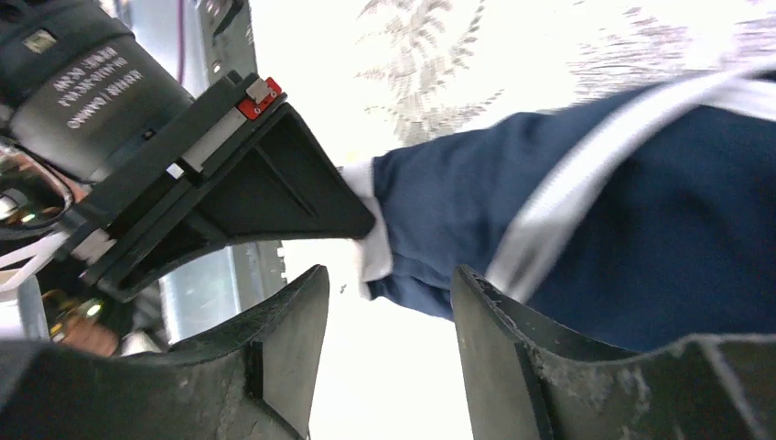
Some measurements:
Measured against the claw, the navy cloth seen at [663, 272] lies right.
